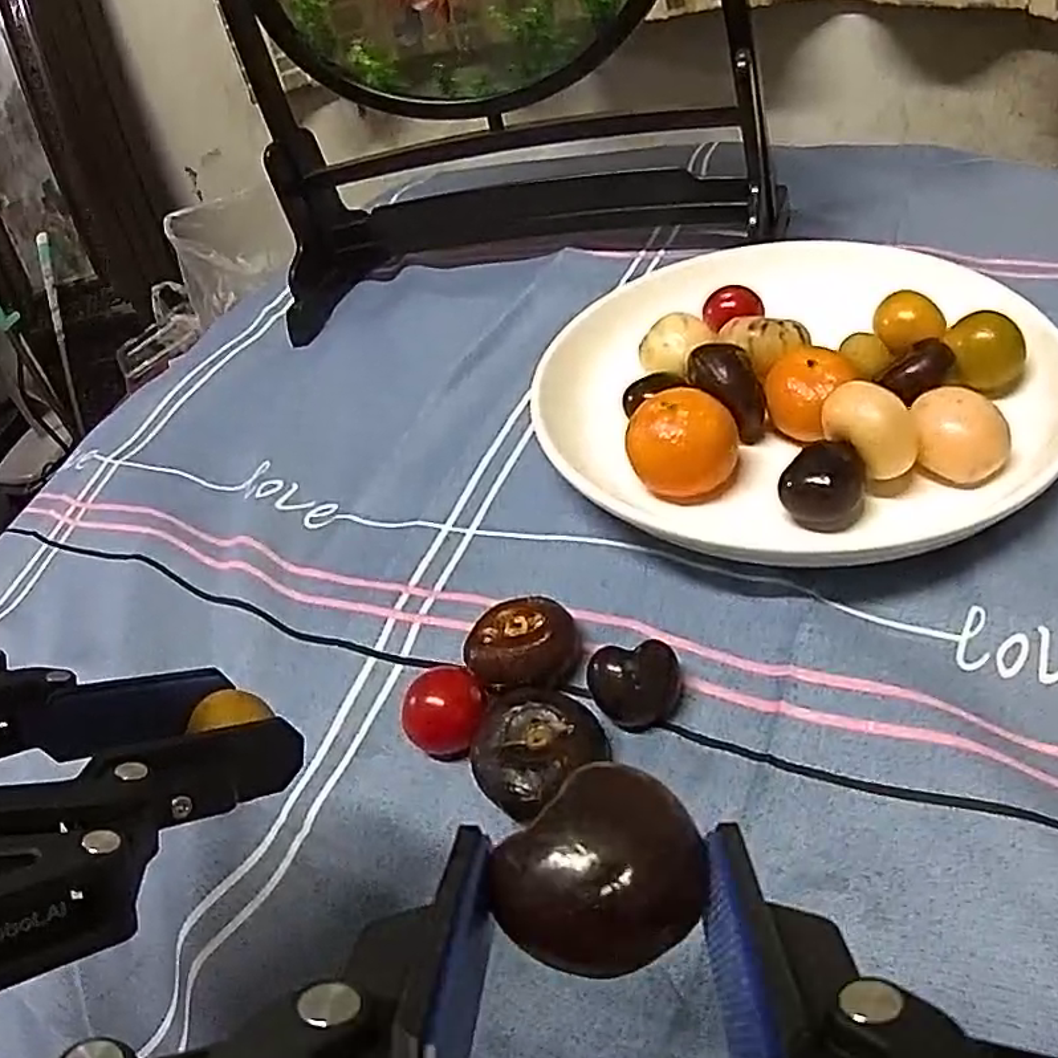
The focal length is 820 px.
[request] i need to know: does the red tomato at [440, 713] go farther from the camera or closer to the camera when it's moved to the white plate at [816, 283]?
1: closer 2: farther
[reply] 2
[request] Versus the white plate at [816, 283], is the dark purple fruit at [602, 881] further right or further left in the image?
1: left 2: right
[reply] 1
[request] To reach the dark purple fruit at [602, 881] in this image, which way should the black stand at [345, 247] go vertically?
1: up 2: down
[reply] 2
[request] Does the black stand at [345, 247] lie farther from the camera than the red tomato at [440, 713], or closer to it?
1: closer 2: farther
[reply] 2
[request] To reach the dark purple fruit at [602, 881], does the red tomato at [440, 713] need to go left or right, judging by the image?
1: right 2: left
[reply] 1
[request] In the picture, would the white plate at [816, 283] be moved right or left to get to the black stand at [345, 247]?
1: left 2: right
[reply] 1
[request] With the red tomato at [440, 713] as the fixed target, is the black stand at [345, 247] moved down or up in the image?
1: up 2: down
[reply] 2
